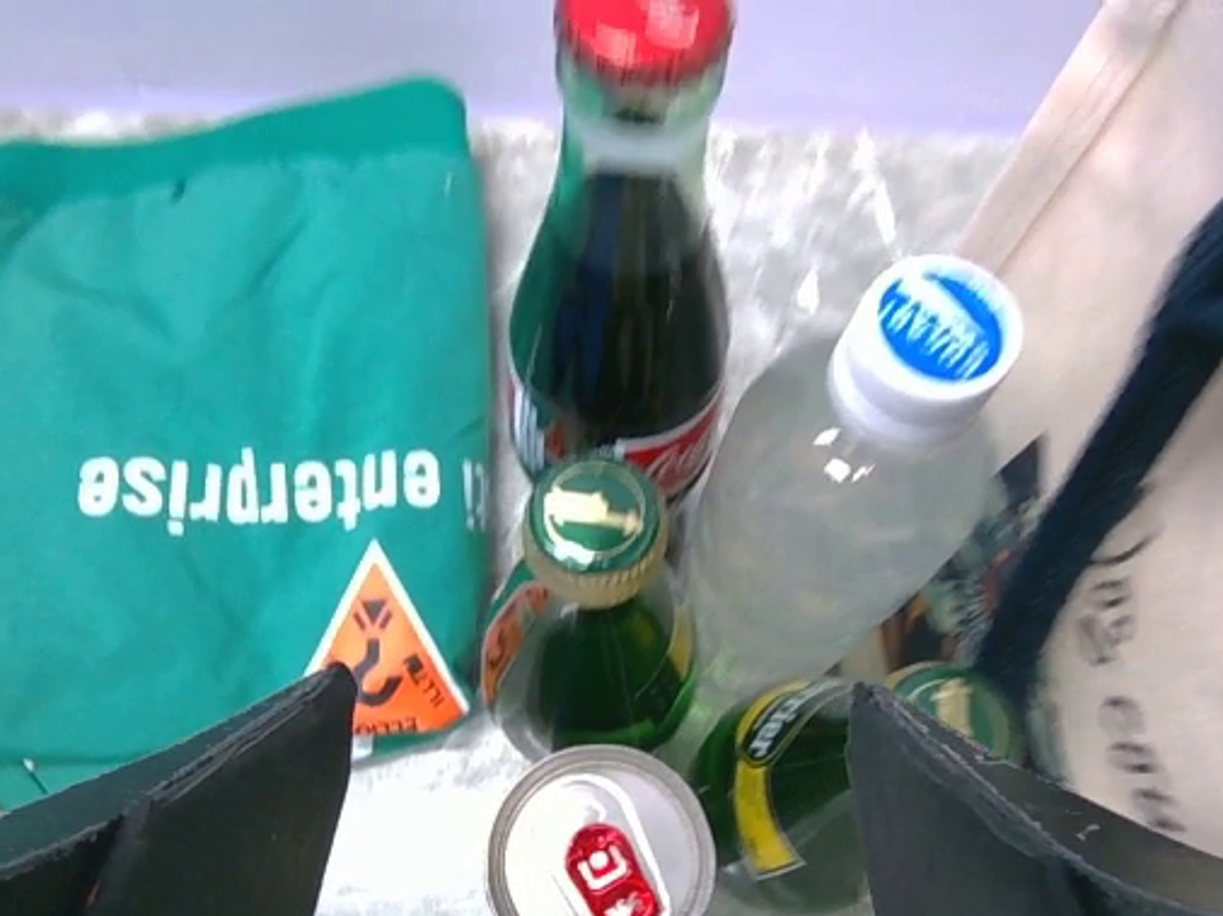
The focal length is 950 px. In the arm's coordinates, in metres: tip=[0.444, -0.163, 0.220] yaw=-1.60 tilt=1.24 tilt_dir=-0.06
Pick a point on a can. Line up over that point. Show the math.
Can: pixel (600, 864)
Going straight down, the gripper lands at: (585, 773)
Offset right in the picture ≈ 0.005 m
Offset up in the picture ≈ -0.019 m
Picture right, in the arm's axes = (cos(yaw), sin(yaw)) = (cos(-1.60), sin(-1.60)) = (-0.029, -1.000)
Picture up, in the arm's axes = (-sin(yaw), cos(yaw)) = (1.000, -0.029)
Move = offset right * picture right + offset up * picture up = 0.005 * (-0.029, -1.000) + (-0.019) * (1.000, -0.029) = (-0.019, -0.004) m
New position = tip + move = (0.444, -0.163) + (-0.019, -0.004) = (0.425, -0.167) m
Length of the move = sqrt((-0.019)^2 + (-0.004)^2) = 0.019 m
Already lined up (within 0.02 m)? 0.019 < 0.02, so yes
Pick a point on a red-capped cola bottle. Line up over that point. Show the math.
Red-capped cola bottle: pixel (624, 245)
Going straight down, the gripper lands at: (585, 773)
Offset right in the picture ≈ 0.003 m
Offset up in the picture ≈ 0.090 m
Picture right, in the arm's axes = (cos(yaw), sin(yaw)) = (cos(-1.60), sin(-1.60)) = (-0.029, -1.000)
Picture up, in the arm's axes = (-sin(yaw), cos(yaw)) = (1.000, -0.029)
Move = offset right * picture right + offset up * picture up = 0.003 * (-0.029, -1.000) + 0.090 * (1.000, -0.029) = (0.090, -0.006) m
New position = tip + move = (0.444, -0.163) + (0.090, -0.006) = (0.534, -0.169) m
Length of the move = sqrt(0.090^2 + (-0.006)^2) = 0.090 m
Already lined up (within 0.02 m)? 0.090 >= 0.02, so no
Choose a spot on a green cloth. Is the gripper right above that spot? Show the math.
Green cloth: pixel (158, 484)
Going straight down, the gripper lands at: (585, 773)
Offset right in the picture ≈ -0.144 m
Offset up in the picture ≈ 0.107 m
Picture right, in the arm's axes = (cos(yaw), sin(yaw)) = (cos(-1.60), sin(-1.60)) = (-0.029, -1.000)
Picture up, in the arm's axes = (-sin(yaw), cos(yaw)) = (1.000, -0.029)
Move = offset right * picture right + offset up * picture up = -0.144 * (-0.029, -1.000) + 0.107 * (1.000, -0.029) = (0.111, 0.141) m
New position = tip + move = (0.444, -0.163) + (0.111, 0.141) = (0.555, -0.022) m
Length of the move = sqrt(0.111^2 + 0.141^2) = 0.179 m
Lined up (within 0.02 m)? 0.179 >= 0.02, so no
